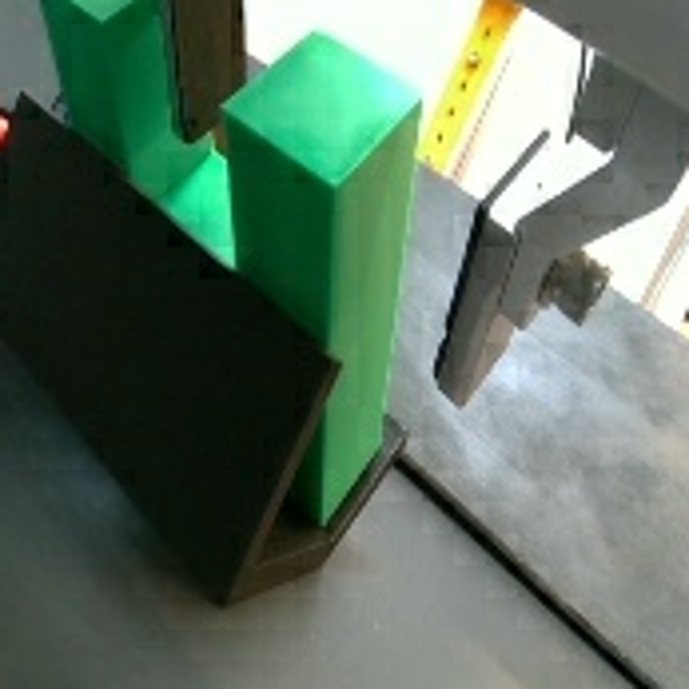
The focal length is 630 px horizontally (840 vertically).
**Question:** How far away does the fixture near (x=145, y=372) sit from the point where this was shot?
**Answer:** 6.0 inches.

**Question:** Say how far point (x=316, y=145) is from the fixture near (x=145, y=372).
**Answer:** I get 2.6 inches.

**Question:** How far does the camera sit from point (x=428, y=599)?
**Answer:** Approximately 9.0 inches.

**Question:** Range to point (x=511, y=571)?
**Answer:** The camera is 13.5 inches from point (x=511, y=571).

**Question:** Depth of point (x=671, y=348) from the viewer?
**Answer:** I'd estimate 16.9 inches.

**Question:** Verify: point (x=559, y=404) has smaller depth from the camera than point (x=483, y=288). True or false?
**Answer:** False.

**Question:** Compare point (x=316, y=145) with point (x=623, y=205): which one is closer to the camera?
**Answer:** Looks like point (x=623, y=205).

